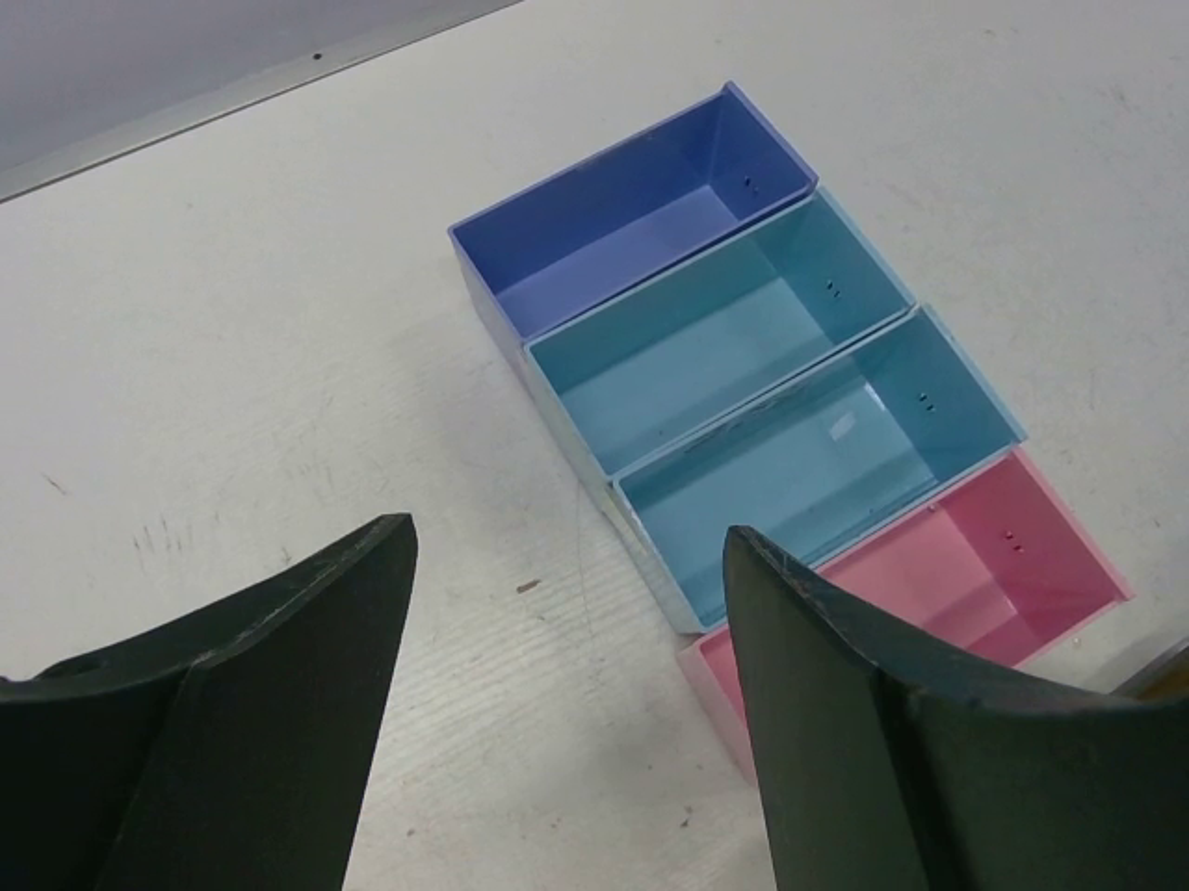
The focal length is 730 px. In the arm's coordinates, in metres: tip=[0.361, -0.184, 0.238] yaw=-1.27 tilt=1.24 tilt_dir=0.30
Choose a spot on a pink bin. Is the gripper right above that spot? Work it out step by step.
Pink bin: at (989, 567)
Spot straight below the gripper: (579, 645)
Gap right in the picture ≈ 0.204 m
Gap up in the picture ≈ 0.039 m
Picture right, in the arm's axes = (cos(yaw), sin(yaw)) = (cos(-1.27), sin(-1.27)) = (0.296, -0.955)
Picture up, in the arm's axes = (-sin(yaw), cos(yaw)) = (0.955, 0.296)
Move = gap right × picture right + gap up × picture up = 0.204 × (0.296, -0.955) + 0.039 × (0.955, 0.296) = (0.098, -0.183) m
New position = tip + move = (0.361, -0.184) + (0.098, -0.183) = (0.459, -0.367) m
Distance to move = √(0.098² + (-0.183)²) = 0.208 m
Lined up (within 0.02 m)? 0.208 ≥ 0.02, so no
